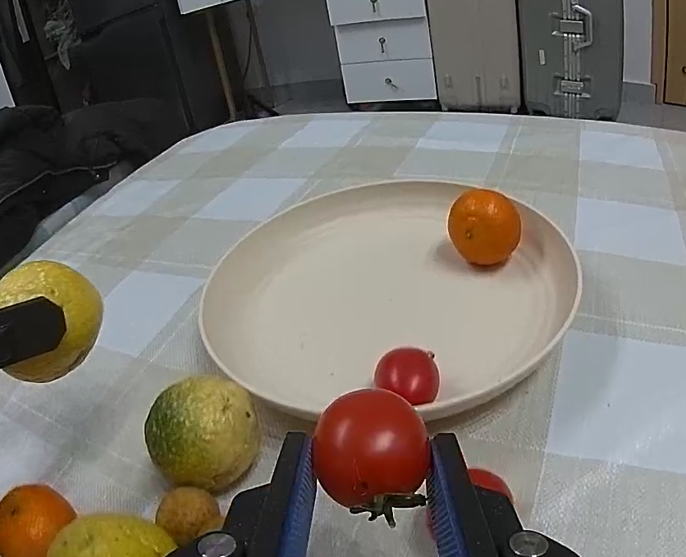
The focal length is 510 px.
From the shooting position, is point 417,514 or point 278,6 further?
point 278,6

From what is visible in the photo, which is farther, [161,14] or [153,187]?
[161,14]

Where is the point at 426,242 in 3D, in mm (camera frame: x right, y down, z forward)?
(52, -23, 311)

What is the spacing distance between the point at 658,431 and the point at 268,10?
8.302ft

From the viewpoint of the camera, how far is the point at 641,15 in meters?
1.69

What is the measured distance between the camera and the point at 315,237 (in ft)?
1.08

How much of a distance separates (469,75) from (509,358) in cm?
169.1

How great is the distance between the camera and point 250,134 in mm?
578

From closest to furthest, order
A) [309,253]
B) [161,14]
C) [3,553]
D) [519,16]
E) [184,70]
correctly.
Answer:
[3,553] → [309,253] → [519,16] → [161,14] → [184,70]

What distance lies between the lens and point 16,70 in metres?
2.54

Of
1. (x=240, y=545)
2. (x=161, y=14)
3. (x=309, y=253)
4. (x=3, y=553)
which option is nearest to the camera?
(x=240, y=545)

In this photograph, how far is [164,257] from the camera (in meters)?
0.37

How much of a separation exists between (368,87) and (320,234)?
5.520 feet

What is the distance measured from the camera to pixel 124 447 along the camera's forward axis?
220mm

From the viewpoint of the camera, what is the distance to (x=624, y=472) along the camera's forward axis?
0.533 feet

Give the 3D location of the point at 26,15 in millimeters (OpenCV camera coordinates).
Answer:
(-1892, -1622, 2269)

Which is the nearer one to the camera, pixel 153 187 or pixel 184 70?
pixel 153 187

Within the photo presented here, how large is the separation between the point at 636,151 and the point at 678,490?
1.139 feet

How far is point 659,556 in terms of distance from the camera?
5.13 inches

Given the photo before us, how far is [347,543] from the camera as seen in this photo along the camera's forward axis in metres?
0.16

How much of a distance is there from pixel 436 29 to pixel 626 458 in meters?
1.74

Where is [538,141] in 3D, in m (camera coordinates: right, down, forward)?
(0.180, -0.131, 0.433)

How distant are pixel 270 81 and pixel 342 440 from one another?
103.45 inches
